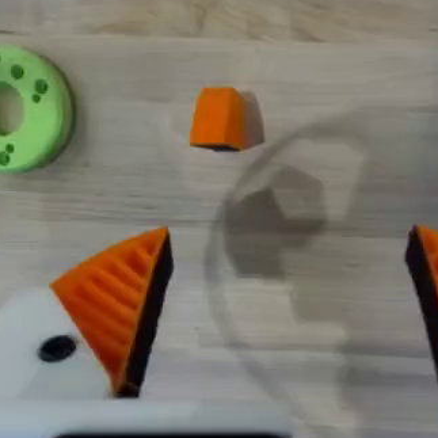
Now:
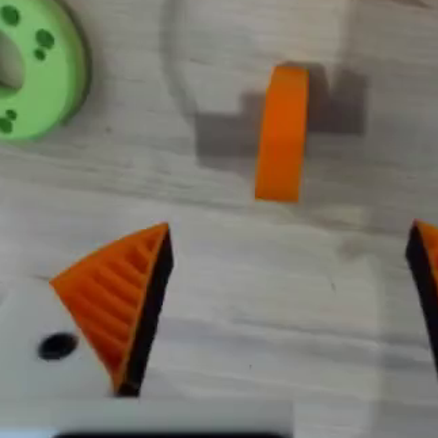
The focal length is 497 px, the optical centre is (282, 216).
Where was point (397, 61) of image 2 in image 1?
[310, 83]
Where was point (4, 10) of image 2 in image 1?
[13, 68]
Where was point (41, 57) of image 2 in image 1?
[37, 100]
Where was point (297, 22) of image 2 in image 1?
[231, 63]
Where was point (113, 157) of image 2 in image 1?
[91, 188]
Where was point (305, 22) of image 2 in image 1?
[237, 62]
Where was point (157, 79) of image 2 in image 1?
[127, 117]
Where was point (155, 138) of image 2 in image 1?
[126, 167]
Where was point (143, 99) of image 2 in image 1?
[116, 135]
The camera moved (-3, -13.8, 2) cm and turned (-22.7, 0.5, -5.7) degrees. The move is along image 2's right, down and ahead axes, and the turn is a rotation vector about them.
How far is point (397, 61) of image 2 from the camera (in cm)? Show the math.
In image 1: (310, 83)
Lens distortion: small
Corrected for the turn = (310, 83) rotated by (22.7, -0.5, 5.7) degrees = (339, -163)
Shift in y = -163 − 61 = -224 px
Pixels from centre = -163 − 216 = -379 px
Depth = (focal length × move down − pixels from centre × move ahead) ÷ shift = (497 × (-13.8) − (-379) × 2) ÷ (-224) = (-6858.6 − (-758)) ÷ (-224) = -6100.6 ÷ (-224) = 27.2 cm
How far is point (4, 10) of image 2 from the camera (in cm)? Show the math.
In image 1: (13, 68)
Lens distortion: small
Corrected for the turn = (13, 68) rotated by (22.7, -0.5, 5.7) degrees = (-30, -229)
Shift in y = -229 − 10 = -239 px
Pixels from centre = -229 − 216 = -445 px
Depth = (focal length × move down − pixels from centre × move ahead) ÷ shift = (497 × (-13.8) − (-445) × 2) ÷ (-239) = (-6858.6 − (-890)) ÷ (-239) = -5968.6 ÷ (-239) = 25.0 cm
